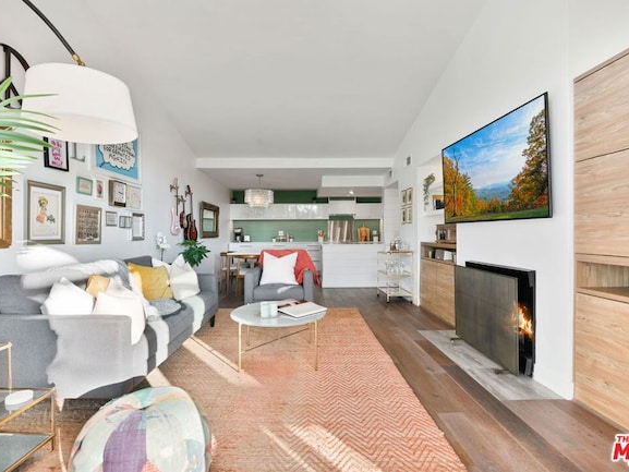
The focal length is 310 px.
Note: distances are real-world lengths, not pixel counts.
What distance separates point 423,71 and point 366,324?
3149 mm

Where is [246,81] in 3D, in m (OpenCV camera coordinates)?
(-0.86, -1.98, 3.97)

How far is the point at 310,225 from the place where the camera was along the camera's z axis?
8.96 m

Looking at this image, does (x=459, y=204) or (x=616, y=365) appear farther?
(x=459, y=204)

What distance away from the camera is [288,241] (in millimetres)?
8567

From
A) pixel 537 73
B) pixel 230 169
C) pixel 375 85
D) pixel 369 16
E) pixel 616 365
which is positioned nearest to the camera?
pixel 616 365

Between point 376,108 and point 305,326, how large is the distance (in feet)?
10.6

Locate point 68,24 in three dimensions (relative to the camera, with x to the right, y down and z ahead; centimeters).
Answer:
(-214, -184, 270)

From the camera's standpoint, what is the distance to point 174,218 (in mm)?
4880

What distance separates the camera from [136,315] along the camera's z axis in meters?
1.97

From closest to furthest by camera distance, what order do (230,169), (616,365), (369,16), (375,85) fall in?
(616,365) → (369,16) → (375,85) → (230,169)

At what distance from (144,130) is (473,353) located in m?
4.49

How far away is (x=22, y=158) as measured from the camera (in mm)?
820

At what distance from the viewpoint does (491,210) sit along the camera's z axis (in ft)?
8.76

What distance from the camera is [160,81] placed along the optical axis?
12.9 ft

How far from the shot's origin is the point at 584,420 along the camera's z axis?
178cm

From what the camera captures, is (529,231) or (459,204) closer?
(529,231)

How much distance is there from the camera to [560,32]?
6.68ft

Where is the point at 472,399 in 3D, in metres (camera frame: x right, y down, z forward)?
(1.03, 1.06, 2.01)

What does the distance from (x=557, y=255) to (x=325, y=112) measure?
3.53 meters

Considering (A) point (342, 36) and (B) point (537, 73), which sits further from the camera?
(A) point (342, 36)

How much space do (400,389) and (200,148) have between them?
5.21 meters

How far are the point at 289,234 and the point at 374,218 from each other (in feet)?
8.05
